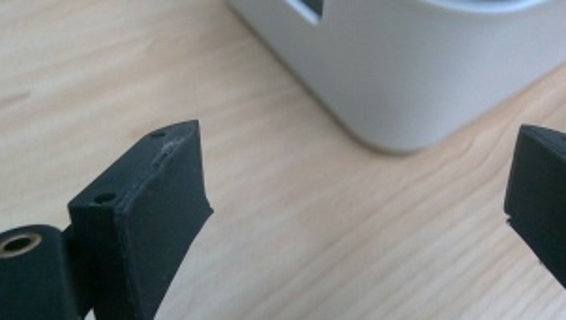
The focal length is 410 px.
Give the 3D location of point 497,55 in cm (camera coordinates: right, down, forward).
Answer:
(8.5, -4.2, 15.2)

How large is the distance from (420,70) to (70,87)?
7.19 inches

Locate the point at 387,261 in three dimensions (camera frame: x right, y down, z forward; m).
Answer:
(0.045, 0.043, 0.173)

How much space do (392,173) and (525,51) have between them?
0.266ft

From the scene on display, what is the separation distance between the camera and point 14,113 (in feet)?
0.704

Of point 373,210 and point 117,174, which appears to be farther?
point 373,210

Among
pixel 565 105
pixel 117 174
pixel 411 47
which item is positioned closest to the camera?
pixel 117 174

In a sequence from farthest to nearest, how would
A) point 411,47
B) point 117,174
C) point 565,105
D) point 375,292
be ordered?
1. point 565,105
2. point 375,292
3. point 411,47
4. point 117,174

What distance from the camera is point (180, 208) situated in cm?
9.0

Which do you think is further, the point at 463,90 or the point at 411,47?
the point at 463,90

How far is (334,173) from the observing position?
19.7 cm

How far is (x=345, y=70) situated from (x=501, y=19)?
2.66 inches

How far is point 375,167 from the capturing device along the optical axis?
0.654 ft

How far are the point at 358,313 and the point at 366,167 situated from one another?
6.9 centimetres

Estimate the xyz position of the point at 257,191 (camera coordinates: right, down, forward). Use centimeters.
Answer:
(-1.1, 1.4, 19.1)

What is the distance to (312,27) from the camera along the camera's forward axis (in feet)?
0.600

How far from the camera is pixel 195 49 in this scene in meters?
0.244

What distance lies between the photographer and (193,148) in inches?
3.75

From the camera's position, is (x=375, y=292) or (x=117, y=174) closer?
(x=117, y=174)

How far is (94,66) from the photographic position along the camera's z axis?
0.769 ft

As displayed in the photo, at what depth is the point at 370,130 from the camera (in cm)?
19.3

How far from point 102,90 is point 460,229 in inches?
7.67

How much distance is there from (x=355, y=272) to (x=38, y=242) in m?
0.128
